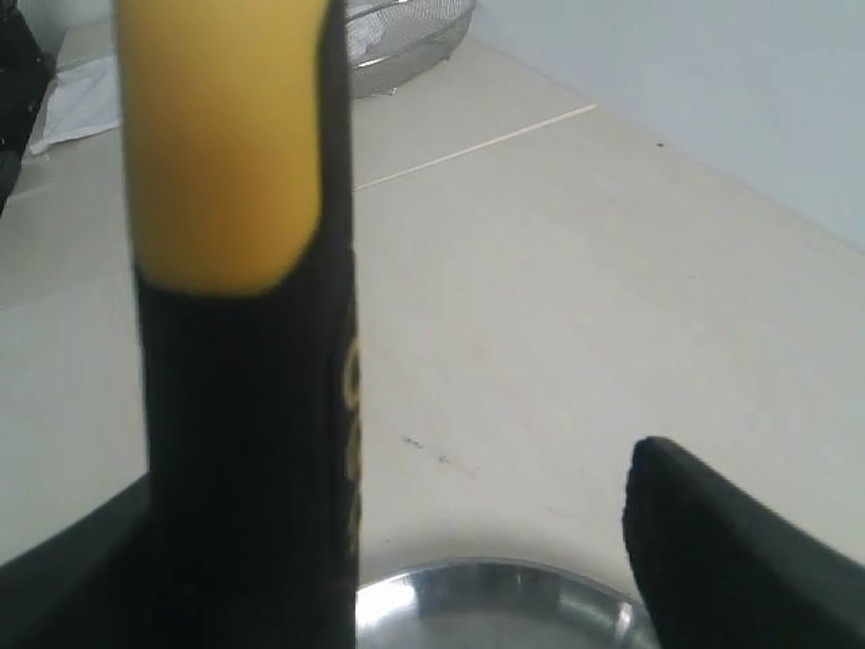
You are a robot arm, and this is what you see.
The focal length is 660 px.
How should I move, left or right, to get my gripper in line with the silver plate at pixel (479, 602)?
right
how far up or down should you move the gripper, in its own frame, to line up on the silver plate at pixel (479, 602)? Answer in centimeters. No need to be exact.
19 down
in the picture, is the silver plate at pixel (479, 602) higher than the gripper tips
no
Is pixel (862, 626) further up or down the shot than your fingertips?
down
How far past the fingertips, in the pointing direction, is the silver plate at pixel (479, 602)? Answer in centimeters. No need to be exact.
17
